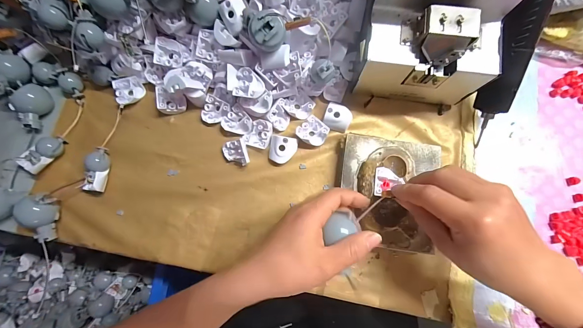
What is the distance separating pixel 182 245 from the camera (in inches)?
11.86

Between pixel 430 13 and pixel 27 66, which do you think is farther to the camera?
pixel 27 66

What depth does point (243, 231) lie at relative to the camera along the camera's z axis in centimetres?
30.0

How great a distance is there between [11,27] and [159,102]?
18.9 cm

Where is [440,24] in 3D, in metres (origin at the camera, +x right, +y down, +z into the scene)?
(0.129, -0.121, 0.228)

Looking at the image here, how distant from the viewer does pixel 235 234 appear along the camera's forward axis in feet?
0.976

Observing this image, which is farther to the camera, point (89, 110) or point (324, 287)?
point (89, 110)

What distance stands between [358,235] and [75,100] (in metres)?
0.377

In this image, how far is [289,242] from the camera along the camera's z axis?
0.205 meters

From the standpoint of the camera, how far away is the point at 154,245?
303mm

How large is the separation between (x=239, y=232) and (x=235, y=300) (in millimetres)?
103

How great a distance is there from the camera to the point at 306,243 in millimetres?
206

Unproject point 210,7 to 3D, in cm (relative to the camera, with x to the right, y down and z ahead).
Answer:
(-8.8, -17.1, 28.6)

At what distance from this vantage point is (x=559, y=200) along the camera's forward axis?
0.296m

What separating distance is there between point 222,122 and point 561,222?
1.295 feet

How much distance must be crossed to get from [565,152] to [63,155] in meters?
0.605

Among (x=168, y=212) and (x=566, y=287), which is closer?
(x=566, y=287)

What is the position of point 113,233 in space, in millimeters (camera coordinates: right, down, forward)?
(-209, 81, 307)

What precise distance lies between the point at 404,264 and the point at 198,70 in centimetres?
32.2

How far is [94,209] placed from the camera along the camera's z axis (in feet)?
1.020

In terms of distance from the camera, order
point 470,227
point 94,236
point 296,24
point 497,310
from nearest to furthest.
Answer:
1. point 470,227
2. point 296,24
3. point 497,310
4. point 94,236

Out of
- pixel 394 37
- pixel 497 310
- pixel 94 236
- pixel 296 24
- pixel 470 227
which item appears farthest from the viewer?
pixel 94 236

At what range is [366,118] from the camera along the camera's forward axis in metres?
0.319
